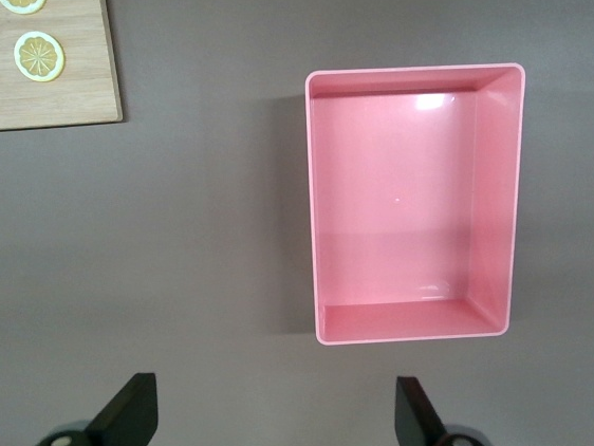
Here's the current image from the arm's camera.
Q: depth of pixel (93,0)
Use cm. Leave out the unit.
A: 51.2
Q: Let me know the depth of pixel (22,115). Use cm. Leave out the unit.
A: 53.9
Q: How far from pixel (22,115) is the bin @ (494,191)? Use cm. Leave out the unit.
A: 61.5
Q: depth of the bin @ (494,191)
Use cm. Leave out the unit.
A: 51.2
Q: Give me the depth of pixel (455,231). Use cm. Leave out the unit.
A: 57.6
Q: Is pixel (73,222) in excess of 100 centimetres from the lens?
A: no
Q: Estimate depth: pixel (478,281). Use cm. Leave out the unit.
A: 56.7
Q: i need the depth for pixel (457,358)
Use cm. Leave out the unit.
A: 61.2
